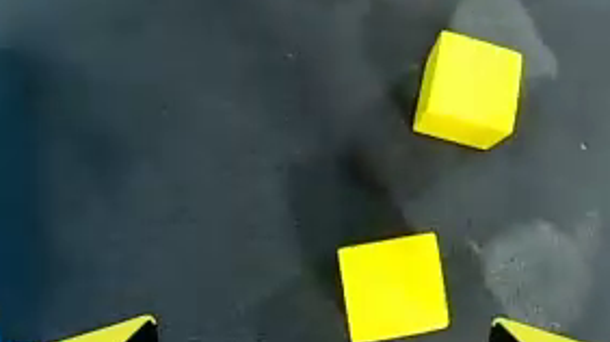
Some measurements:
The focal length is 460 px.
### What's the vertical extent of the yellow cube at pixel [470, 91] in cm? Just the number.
2.9

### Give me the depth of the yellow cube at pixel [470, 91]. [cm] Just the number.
14.4

